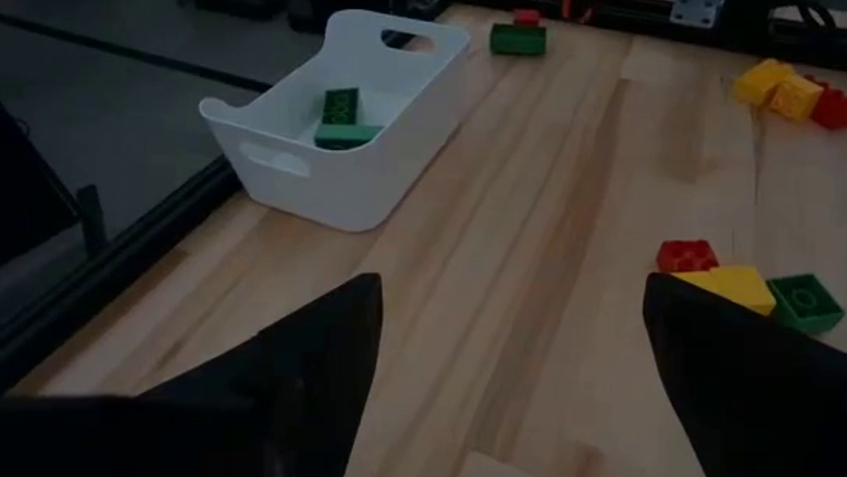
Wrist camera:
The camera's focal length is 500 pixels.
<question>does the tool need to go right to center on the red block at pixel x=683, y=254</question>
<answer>Yep.</answer>
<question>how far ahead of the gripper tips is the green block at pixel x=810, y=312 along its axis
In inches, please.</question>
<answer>Roughly 6.5 in.</answer>
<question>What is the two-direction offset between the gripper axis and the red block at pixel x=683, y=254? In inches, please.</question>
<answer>Right by 5.0 in and down by 3.3 in.</answer>
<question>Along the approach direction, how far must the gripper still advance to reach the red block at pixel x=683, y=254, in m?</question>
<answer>Roughly 0.207 m.</answer>
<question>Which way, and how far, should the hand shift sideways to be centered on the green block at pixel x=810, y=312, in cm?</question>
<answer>Right by 19.2 cm.</answer>
